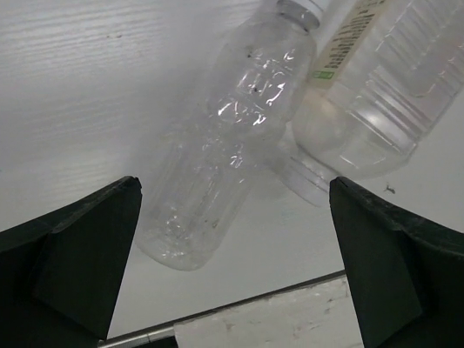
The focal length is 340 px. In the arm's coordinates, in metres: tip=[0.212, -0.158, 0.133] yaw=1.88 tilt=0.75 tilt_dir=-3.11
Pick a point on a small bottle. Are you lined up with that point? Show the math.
Small bottle: at (229, 122)
Spot straight below the gripper: (204, 140)
Gap right in the picture ≈ 0.017 m
Gap up in the picture ≈ 0.014 m
Picture right, in the arm's axes = (cos(yaw), sin(yaw)) = (cos(1.88), sin(1.88)) = (-0.304, 0.953)
Picture up, in the arm's axes = (-sin(yaw), cos(yaw)) = (-0.953, -0.304)
Move = gap right × picture right + gap up × picture up = 0.017 × (-0.304, 0.953) + 0.014 × (-0.953, -0.304) = (-0.019, 0.012) m
Target = tip + move = (0.212, -0.158) + (-0.019, 0.012) = (0.193, -0.146) m
Distance to move = √((-0.019)² + 0.012²) = 0.022 m
Lined up (within 0.02 m)? 0.022 ≥ 0.02, so no
